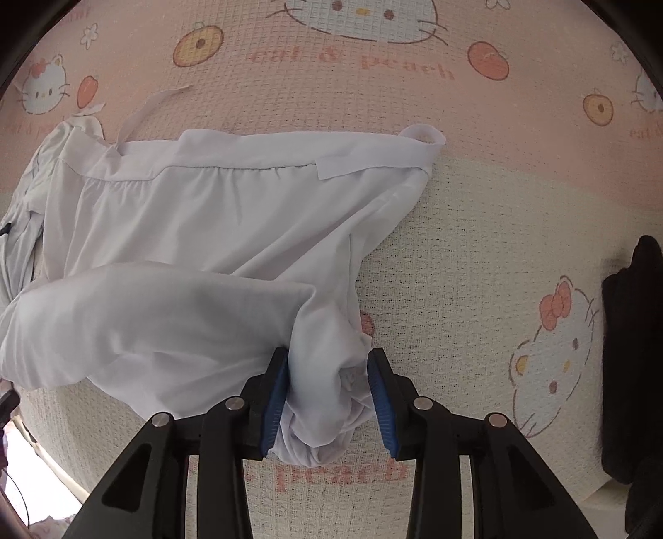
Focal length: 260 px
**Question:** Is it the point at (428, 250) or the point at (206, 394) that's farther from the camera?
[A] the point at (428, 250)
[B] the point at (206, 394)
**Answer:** A

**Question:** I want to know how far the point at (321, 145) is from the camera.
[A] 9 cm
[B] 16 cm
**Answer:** B

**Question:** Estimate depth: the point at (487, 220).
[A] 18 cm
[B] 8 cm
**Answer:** A

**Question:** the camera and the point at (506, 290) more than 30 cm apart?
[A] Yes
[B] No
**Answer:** B

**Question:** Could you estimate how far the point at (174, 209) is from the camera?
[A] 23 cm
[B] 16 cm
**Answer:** B

